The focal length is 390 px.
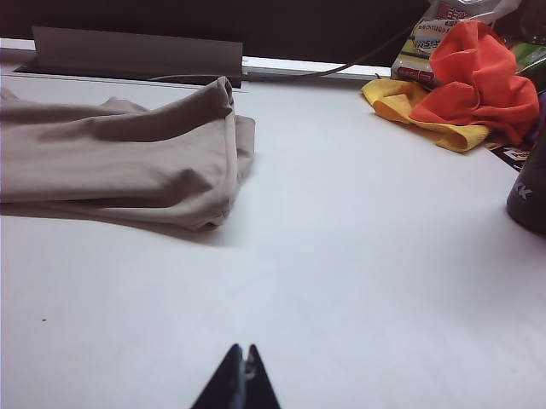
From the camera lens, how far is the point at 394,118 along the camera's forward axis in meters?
0.625

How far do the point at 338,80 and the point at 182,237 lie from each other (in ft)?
1.897

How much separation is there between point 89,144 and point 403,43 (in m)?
0.668

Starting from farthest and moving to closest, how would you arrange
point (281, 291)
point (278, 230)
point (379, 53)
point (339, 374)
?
point (379, 53), point (278, 230), point (281, 291), point (339, 374)

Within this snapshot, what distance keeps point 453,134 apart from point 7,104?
0.590 metres

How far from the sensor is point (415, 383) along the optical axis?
240 millimetres

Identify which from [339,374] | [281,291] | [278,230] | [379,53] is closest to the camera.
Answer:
[339,374]

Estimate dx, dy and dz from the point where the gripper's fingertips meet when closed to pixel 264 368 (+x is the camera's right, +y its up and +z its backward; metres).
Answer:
(0.000, -0.064, -0.142)

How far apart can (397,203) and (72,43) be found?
2.117ft

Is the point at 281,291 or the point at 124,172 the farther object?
the point at 124,172

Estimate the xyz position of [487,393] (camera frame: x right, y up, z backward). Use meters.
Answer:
(0.129, -0.117, -0.238)

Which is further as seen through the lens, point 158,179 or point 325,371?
point 158,179

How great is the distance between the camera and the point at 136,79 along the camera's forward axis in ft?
2.194

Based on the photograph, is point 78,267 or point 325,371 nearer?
point 325,371

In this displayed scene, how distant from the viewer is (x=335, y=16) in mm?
769

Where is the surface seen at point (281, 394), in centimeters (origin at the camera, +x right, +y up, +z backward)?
(0.2, -11.1, -22.5)

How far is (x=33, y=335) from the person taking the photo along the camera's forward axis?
0.241m

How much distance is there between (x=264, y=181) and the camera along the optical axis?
42.3 cm

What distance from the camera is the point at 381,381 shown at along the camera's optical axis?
0.783 ft

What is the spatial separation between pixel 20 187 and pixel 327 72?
2.050 ft

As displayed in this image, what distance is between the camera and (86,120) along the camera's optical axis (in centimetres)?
44.3

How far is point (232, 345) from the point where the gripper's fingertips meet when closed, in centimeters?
16.3

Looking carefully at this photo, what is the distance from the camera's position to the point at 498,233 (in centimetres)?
38.6

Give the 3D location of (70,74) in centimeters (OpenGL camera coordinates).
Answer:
(-34.9, 21.7, -65.6)

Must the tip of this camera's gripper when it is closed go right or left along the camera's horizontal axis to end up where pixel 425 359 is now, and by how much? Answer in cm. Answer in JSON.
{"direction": "right", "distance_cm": 10.5}

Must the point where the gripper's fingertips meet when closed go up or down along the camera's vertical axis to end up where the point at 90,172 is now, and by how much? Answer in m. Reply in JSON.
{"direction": "up", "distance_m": 0.067}

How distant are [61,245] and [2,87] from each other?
357mm
